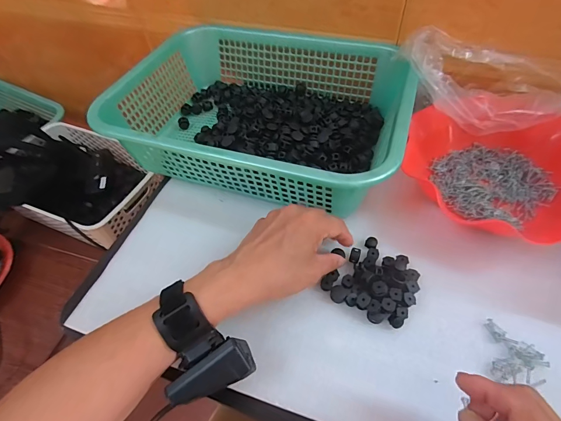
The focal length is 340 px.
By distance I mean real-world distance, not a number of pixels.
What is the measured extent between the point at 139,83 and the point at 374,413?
0.51 metres

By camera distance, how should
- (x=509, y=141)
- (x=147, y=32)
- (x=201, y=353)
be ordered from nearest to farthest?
(x=201, y=353), (x=509, y=141), (x=147, y=32)

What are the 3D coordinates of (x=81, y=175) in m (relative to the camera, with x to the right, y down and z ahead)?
(-0.390, -0.068, 0.669)

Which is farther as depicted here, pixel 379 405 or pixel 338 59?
pixel 338 59

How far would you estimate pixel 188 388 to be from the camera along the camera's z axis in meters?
0.28

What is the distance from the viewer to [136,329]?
0.27 meters

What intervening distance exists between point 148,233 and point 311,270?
0.23m

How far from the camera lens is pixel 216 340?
291 millimetres

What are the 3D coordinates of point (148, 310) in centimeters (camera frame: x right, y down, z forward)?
(-10.9, 8.3, 28.3)

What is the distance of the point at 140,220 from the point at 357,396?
1.053ft

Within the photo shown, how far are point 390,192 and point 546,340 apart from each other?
22.1cm

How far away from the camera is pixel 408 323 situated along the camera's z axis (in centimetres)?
34.9

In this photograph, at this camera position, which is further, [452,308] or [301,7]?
[301,7]

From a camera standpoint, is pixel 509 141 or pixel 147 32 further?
pixel 147 32

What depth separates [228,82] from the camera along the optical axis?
616mm

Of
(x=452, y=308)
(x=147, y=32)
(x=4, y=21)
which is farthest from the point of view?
(x=4, y=21)

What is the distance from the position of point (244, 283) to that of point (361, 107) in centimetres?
37.7

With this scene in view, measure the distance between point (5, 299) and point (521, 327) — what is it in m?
0.76

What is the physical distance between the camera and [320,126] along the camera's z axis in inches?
18.89

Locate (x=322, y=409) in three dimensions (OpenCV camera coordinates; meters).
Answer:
(0.038, 0.180, 0.308)

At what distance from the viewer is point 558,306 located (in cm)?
34.2

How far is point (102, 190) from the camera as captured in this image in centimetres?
67.3

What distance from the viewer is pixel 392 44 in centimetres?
50.2
